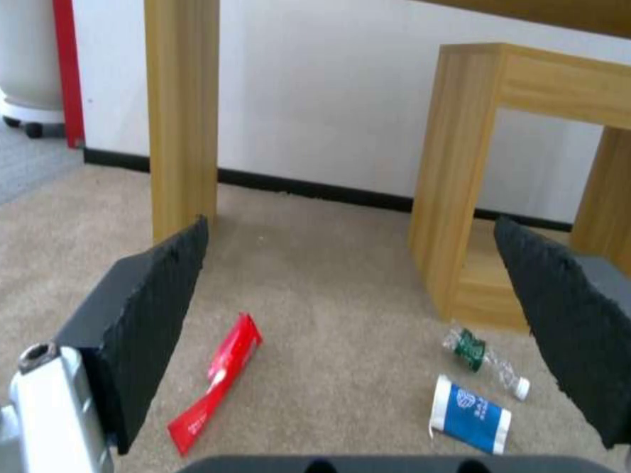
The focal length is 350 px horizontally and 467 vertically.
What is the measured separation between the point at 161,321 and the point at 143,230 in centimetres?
100.9

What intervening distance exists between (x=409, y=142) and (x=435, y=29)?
0.308 meters

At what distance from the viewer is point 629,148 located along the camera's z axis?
3.099 ft

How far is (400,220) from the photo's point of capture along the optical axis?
129.7 centimetres

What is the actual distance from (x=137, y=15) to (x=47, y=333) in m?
0.919

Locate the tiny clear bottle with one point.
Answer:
(484,359)

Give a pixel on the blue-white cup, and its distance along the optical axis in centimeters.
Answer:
(470, 414), 54.3 centimeters

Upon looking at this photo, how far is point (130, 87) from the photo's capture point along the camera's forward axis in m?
1.269

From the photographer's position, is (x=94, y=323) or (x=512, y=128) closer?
(x=94, y=323)

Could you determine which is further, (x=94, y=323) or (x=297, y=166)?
(x=297, y=166)

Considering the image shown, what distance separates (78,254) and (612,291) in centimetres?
100.3

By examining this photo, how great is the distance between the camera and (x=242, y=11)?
1.200m

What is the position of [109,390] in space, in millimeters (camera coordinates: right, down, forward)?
(-41, 23, 69)

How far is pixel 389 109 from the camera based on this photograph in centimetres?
127.9

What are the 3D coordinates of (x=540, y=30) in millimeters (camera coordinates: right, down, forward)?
(798, -548, 1176)

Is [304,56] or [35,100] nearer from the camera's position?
[304,56]

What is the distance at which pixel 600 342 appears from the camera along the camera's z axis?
0.081 meters

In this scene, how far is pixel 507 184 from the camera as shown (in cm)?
134.5

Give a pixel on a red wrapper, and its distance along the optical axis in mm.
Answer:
(214, 384), 552 mm

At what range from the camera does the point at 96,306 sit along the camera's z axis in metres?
0.076
